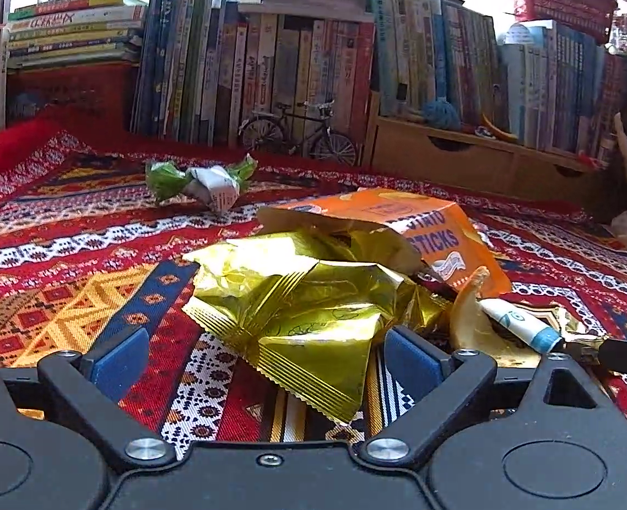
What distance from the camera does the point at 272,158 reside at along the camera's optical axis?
1.845ft

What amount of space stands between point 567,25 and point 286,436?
2.521 feet

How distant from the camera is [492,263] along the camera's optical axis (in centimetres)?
29.8

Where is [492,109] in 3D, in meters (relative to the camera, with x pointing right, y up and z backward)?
(0.309, 0.239, -0.621)

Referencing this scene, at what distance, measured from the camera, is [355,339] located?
188 mm

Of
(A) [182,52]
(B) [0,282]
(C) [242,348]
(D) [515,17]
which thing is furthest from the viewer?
(D) [515,17]

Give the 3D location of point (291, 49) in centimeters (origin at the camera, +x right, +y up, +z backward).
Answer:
(-2.7, 30.5, -55.9)

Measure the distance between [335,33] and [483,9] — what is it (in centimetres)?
27.0

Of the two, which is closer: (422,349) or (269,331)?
(422,349)

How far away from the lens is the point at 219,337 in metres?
0.188

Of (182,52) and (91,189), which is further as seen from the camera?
(182,52)

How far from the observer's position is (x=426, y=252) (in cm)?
25.5

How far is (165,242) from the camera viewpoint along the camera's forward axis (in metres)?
0.314

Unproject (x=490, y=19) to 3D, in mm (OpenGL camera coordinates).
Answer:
(306, 382, -560)

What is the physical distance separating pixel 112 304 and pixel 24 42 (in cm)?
53.2

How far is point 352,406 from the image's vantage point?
17.5 centimetres

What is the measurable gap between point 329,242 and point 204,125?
409 millimetres

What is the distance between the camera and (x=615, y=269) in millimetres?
412

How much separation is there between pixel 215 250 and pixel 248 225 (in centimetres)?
14.6

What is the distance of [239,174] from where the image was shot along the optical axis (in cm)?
40.0

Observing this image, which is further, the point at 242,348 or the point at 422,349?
the point at 242,348

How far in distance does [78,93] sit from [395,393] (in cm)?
57.6

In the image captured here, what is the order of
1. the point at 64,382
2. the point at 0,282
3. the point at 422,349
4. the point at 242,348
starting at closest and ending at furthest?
the point at 64,382
the point at 422,349
the point at 242,348
the point at 0,282
